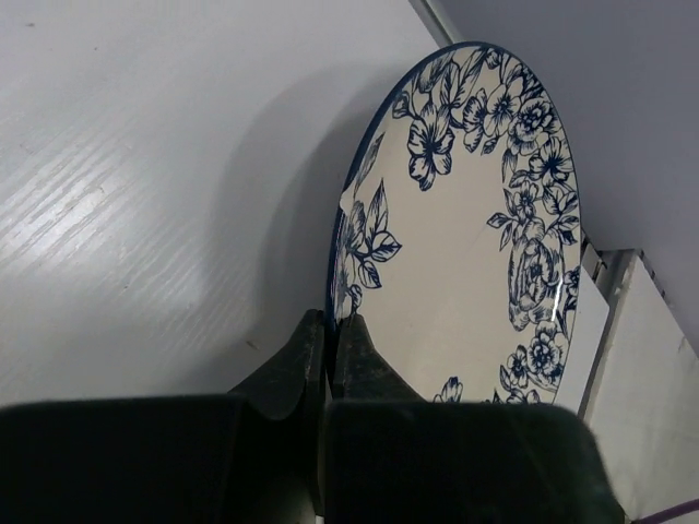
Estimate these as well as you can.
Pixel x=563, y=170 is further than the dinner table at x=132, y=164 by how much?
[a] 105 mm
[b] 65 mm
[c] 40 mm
[a] 105 mm
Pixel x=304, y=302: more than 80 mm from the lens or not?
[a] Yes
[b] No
[a] Yes
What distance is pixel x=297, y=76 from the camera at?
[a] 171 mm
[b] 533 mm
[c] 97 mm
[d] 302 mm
[a] 171 mm
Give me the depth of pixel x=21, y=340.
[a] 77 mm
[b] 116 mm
[b] 116 mm
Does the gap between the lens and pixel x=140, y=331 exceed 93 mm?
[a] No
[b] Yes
[b] Yes
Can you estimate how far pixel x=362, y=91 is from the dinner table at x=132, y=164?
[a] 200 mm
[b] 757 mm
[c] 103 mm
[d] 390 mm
[c] 103 mm
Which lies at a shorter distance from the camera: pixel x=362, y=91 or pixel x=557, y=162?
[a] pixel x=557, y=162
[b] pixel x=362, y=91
[b] pixel x=362, y=91
